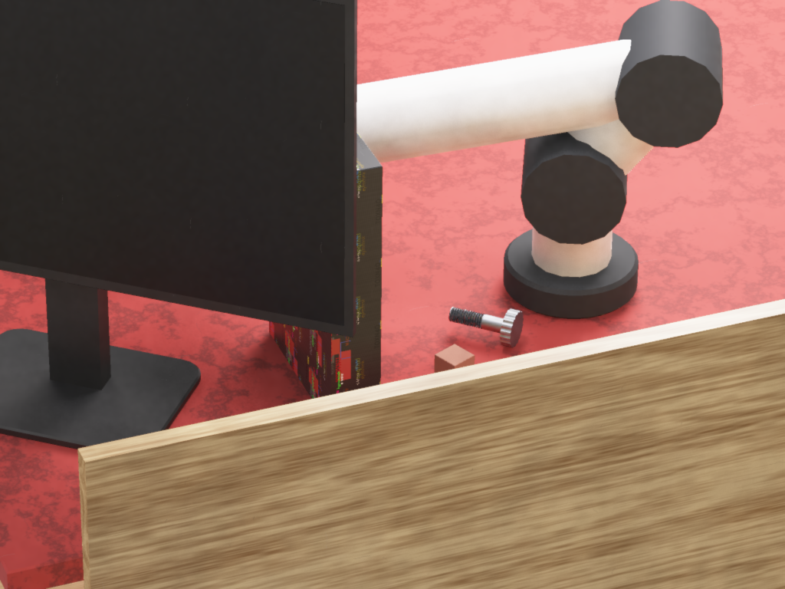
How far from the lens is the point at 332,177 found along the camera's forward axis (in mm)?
3297

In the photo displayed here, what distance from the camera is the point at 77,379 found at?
3533 millimetres

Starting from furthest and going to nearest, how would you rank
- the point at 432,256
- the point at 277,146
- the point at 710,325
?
the point at 432,256, the point at 277,146, the point at 710,325

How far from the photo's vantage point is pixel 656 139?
3.554 m

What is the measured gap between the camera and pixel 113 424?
3481 millimetres

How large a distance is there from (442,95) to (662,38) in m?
0.225

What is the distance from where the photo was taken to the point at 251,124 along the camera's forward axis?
329.6 centimetres

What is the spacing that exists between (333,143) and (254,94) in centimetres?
8.6

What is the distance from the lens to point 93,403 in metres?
3.511

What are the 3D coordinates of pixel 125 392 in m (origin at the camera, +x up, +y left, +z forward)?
(-0.096, 0.264, 3.528)

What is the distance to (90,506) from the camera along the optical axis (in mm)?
2887

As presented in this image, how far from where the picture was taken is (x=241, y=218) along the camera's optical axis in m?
3.354

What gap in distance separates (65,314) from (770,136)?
91.0 cm

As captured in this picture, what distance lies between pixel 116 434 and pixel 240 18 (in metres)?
0.466

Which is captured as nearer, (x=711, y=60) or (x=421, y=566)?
(x=421, y=566)

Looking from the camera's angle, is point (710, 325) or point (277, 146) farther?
point (277, 146)

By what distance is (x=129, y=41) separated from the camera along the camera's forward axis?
10.799ft

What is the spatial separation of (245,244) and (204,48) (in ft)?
0.677

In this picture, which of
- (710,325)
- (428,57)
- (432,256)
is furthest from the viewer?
(428,57)

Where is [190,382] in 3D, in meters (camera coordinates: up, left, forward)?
(-0.087, 0.200, 3.543)

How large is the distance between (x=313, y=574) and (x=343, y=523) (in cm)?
5.4

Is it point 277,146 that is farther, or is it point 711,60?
point 711,60

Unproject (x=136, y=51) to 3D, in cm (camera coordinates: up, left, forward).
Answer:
(22.4, 23.6, 329.5)
